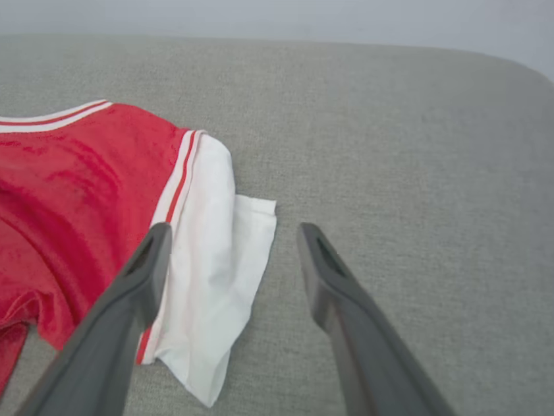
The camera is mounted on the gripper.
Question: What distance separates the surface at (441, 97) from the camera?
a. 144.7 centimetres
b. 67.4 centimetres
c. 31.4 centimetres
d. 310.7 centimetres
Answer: c. 31.4 centimetres

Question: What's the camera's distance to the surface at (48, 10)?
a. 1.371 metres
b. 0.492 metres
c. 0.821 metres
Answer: b. 0.492 metres

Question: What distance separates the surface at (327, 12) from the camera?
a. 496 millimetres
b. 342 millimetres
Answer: a. 496 millimetres

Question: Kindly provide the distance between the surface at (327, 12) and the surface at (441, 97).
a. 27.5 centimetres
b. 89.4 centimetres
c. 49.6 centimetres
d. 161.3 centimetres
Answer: a. 27.5 centimetres

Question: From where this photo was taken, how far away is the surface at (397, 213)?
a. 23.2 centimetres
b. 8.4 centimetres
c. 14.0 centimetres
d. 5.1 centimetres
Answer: a. 23.2 centimetres

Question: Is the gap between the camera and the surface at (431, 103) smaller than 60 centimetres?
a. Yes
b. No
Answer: a. Yes

